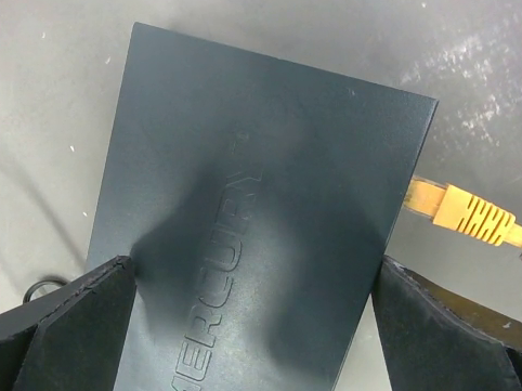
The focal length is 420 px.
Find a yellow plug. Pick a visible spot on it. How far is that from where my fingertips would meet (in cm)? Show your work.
Where the fingertips would meet: pixel (251, 266), depth ≈ 14.9 cm
Yellow plug: pixel (456, 210), depth ≈ 12.8 cm
Ahead = object depth - fingertip depth = 12.8 - 14.9 = -2.1 cm
Right of the fingertips ≈ 6.2 cm
Down from the fingertips ≈ -2.0 cm
Distance = sqrt(ahead^2 + right^2 + down^2) = sqrt((-2.1)^2 + 6.2^2 + (-2.0)^2) = 6.8 cm
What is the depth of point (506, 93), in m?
0.148
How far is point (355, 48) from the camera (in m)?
0.152
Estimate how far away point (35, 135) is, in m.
0.175
